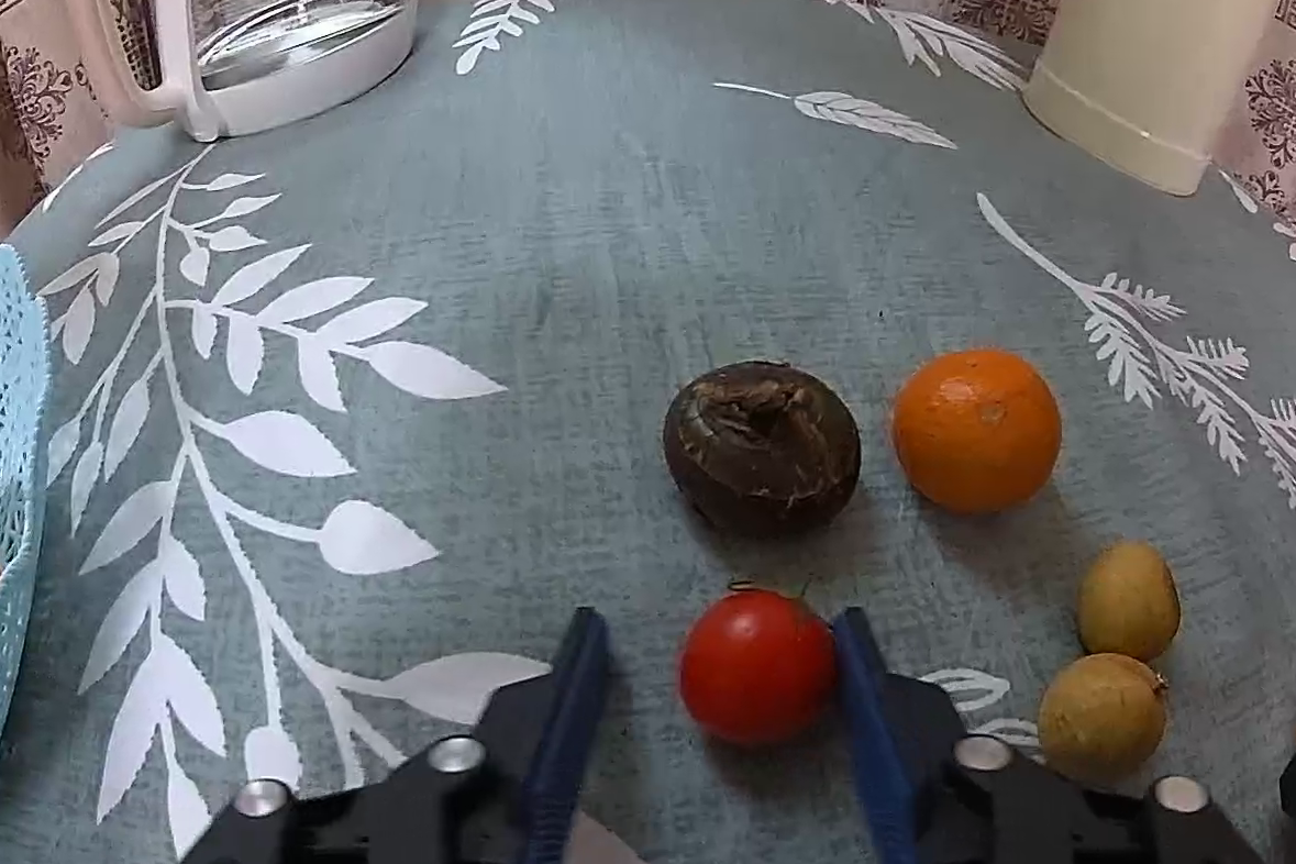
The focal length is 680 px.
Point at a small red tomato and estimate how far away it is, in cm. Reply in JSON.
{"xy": [754, 663], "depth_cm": 10.7}
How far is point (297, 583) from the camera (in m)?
0.13
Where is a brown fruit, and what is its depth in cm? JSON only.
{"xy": [1103, 712], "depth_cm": 10.5}
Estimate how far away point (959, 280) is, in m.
0.21
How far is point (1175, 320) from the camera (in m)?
0.21
